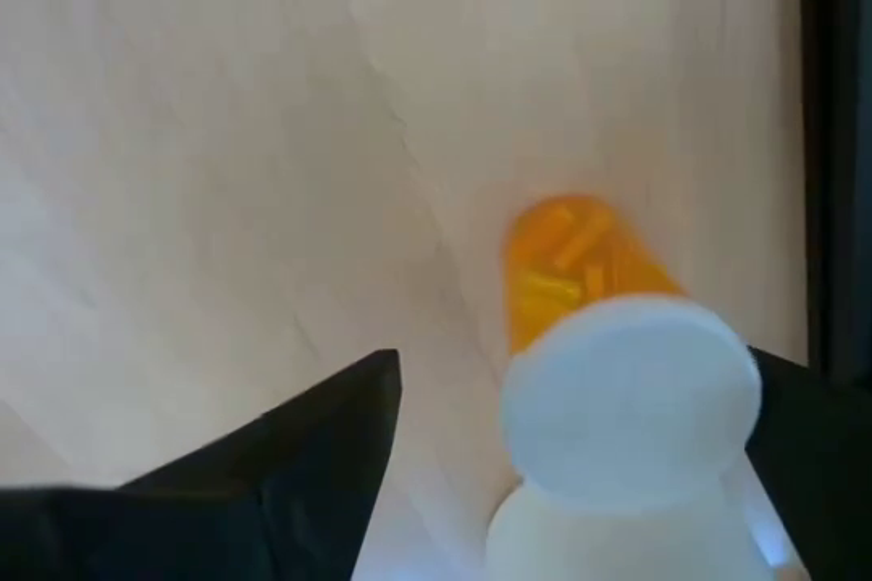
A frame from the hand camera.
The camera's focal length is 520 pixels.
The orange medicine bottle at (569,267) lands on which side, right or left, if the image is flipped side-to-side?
Left
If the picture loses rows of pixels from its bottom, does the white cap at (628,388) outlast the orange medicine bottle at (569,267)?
No
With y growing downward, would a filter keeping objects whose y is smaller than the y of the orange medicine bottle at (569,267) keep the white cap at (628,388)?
No
